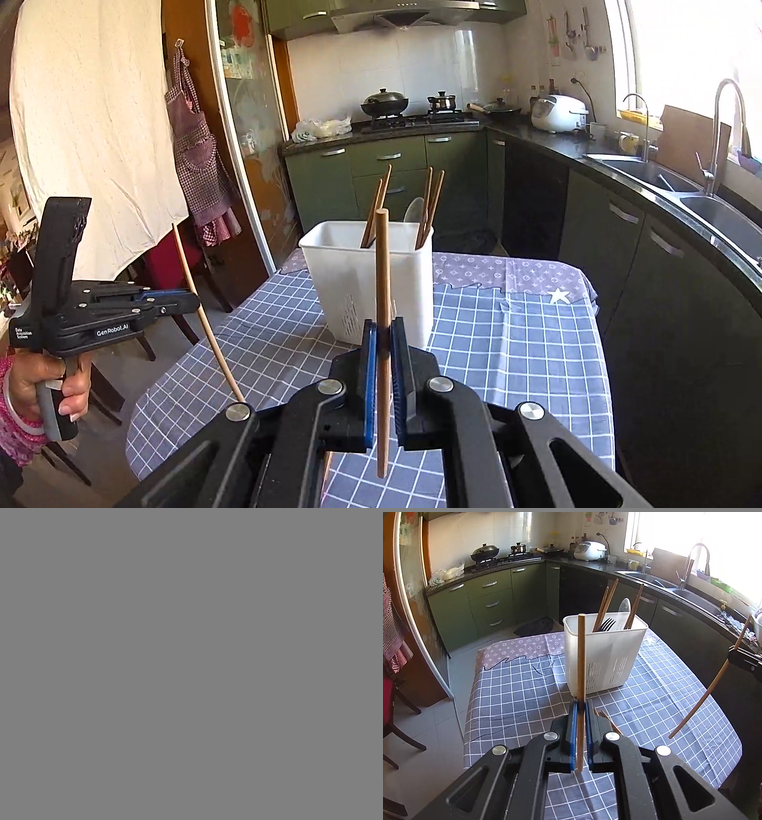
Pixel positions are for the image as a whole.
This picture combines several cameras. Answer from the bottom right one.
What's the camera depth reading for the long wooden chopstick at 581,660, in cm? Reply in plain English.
Roughly 11.6 cm from the viewpoint.
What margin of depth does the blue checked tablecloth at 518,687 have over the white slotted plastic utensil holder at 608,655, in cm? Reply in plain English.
About 8.0 cm further away.
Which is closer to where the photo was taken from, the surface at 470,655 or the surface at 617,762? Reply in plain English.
The surface at 617,762, by the look of it.
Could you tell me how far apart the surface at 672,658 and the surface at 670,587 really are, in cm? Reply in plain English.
Just about 84.7 cm.
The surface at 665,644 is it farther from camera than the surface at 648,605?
No
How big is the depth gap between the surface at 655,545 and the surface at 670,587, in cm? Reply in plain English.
The surface at 655,545 sits 14.6 cm further back.
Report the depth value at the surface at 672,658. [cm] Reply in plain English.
Close to 45.0 cm.
